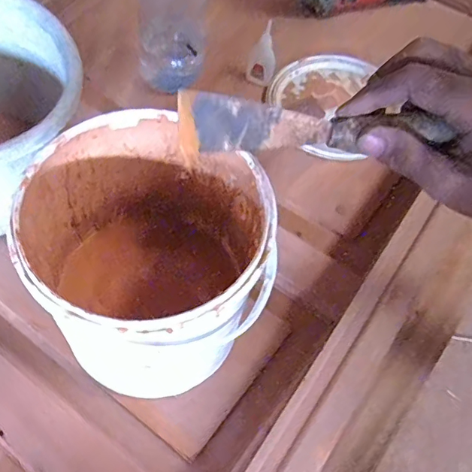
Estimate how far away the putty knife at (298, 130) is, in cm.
28.8
